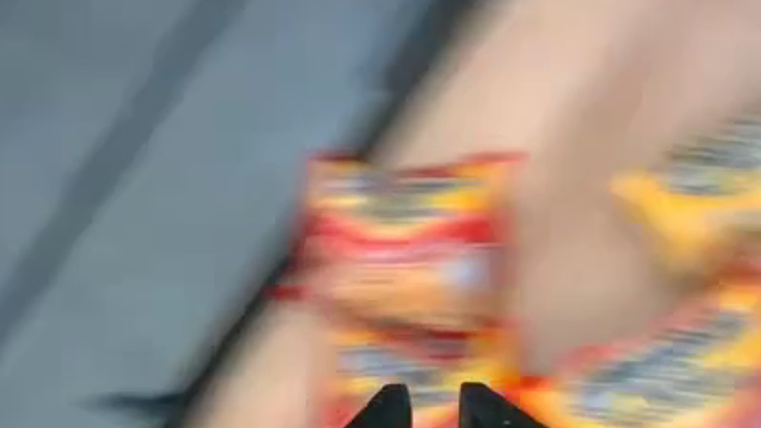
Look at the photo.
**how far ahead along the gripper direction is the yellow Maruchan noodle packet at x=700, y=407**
16.3cm

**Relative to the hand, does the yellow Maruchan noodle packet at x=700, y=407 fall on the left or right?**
Right

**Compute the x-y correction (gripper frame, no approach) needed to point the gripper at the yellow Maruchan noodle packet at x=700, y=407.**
14.6cm right / 9.4cm down

